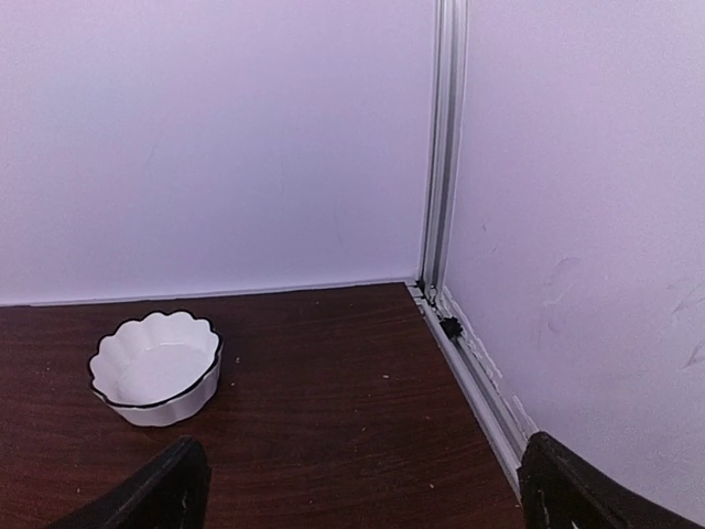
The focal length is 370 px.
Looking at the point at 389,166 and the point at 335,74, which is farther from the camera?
the point at 389,166

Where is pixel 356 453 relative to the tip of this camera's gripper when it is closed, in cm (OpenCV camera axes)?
(-0.3, 10.2, 18.8)

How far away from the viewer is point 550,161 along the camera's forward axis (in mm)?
288

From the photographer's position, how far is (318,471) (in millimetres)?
263

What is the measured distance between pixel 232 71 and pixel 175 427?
0.393 m

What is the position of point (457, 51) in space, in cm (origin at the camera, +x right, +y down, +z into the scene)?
(12.3, -26.1, 40.2)

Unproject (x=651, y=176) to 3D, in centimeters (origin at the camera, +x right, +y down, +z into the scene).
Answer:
(18.6, -5.4, 18.3)

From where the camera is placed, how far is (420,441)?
0.290m

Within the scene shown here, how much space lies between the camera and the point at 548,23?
0.822 ft

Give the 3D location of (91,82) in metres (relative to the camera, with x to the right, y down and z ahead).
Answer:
(-0.340, -0.229, 0.354)

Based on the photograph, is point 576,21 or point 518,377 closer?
point 576,21

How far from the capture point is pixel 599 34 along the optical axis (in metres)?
0.198

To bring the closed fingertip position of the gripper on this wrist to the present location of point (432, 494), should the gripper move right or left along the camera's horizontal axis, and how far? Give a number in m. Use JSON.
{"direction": "right", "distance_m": 0.055}

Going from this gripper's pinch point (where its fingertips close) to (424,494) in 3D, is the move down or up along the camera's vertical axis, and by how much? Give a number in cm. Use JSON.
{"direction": "down", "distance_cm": 12.2}

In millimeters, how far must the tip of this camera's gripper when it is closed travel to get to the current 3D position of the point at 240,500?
209

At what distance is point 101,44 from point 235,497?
1.695ft

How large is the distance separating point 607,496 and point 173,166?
19.67 inches

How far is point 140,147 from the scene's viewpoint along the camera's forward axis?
406mm

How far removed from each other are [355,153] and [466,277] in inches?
8.50

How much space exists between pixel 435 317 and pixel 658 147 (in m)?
0.344

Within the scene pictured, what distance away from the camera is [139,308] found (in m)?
0.448

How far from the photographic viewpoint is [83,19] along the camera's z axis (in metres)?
0.314

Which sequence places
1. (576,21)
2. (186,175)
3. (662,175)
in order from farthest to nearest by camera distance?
(186,175)
(576,21)
(662,175)

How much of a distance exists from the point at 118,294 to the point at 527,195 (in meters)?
0.553

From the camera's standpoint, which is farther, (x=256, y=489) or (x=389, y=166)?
(x=389, y=166)

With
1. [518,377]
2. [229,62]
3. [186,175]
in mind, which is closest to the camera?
[518,377]

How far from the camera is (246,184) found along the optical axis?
0.457m
